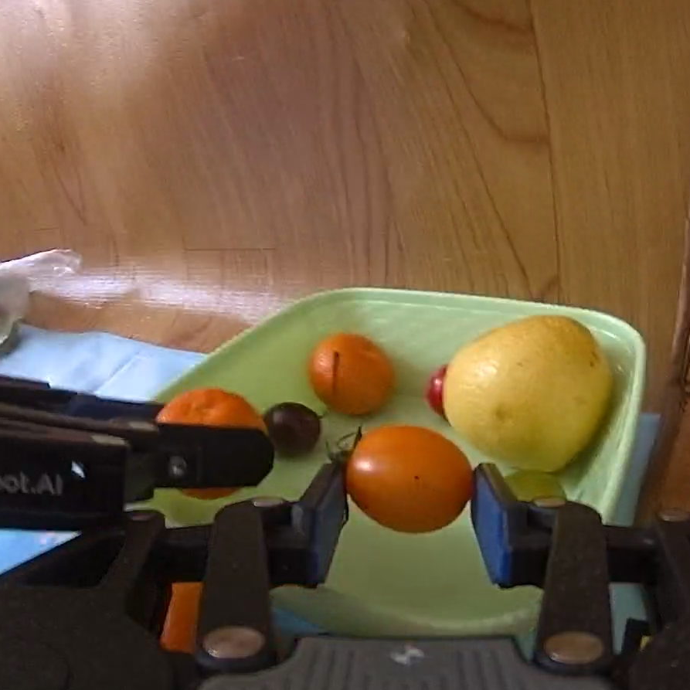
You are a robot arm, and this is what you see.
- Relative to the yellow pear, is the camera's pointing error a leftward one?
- Yes
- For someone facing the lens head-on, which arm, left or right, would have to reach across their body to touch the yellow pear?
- Right
